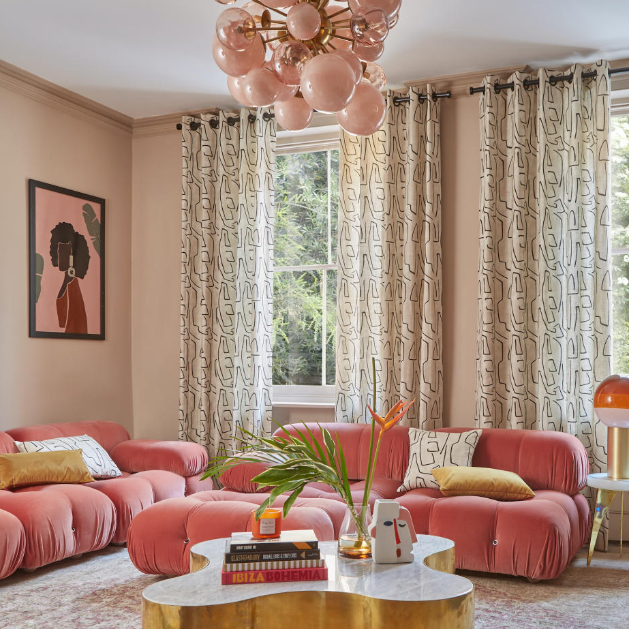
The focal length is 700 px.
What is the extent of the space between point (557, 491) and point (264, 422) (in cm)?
215

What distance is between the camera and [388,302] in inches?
191

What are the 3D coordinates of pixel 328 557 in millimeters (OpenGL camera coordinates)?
(50, -848, -2439)

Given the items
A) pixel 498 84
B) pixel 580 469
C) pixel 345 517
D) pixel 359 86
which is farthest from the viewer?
pixel 498 84

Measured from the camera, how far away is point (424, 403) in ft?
15.2

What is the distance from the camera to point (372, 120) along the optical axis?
113 inches

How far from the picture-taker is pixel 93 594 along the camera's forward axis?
10.9ft

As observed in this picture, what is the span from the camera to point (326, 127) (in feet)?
17.4

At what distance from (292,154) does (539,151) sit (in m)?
1.93

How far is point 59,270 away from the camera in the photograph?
5.07 metres

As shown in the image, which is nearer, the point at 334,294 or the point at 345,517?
the point at 345,517

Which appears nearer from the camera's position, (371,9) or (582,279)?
(371,9)

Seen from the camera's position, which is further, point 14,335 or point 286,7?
point 14,335

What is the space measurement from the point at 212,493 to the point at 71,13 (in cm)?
280

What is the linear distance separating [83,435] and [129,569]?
121 centimetres

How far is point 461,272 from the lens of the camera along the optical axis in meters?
4.80

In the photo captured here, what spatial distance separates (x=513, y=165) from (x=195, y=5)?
220 centimetres

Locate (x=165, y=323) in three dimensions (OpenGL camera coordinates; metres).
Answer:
(-1.21, -0.07, -5.72)

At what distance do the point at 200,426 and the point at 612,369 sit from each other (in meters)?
2.96

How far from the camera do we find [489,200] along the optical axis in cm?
461

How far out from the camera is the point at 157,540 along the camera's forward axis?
3.40m

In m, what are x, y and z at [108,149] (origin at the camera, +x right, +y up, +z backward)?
(-1.65, 1.32, -5.62)

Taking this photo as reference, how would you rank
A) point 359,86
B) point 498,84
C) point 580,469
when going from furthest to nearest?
point 498,84 > point 580,469 > point 359,86
